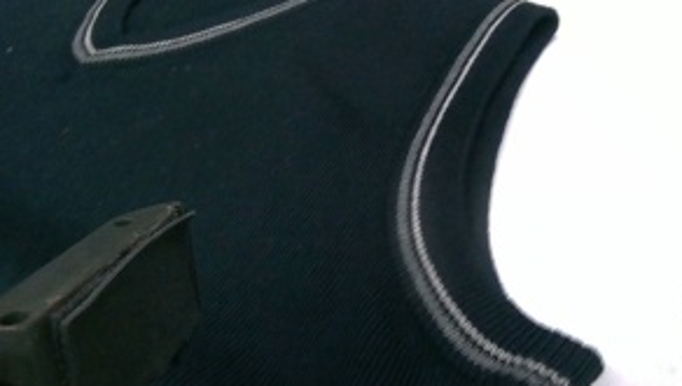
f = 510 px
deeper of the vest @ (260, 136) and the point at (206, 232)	the vest @ (260, 136)
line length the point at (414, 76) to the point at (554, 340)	14 centimetres
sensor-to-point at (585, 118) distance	20 centimetres
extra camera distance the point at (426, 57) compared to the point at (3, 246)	5 centimetres
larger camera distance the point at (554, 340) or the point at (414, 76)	the point at (414, 76)
